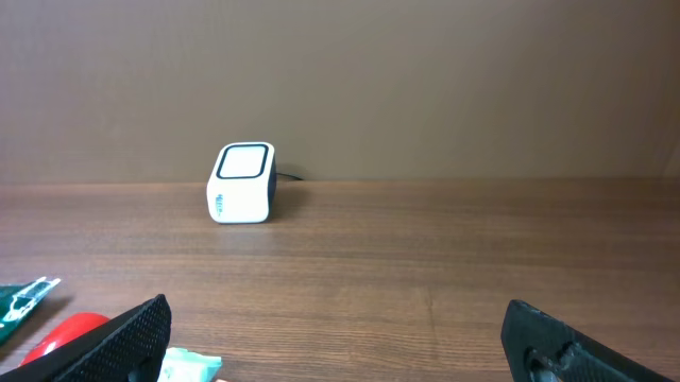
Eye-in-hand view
Knock the white barcode scanner at pixel (241, 184) into the packet at pixel (19, 296): which way does the packet at pixel (19, 296) go on camera, right or left?
(a) left
(b) right
a
If the camera turned toward the packet at pixel (19, 296) and badly overshot, from which edge of the view would the packet at pixel (19, 296) leave, right or left?
(a) right
(b) left
a
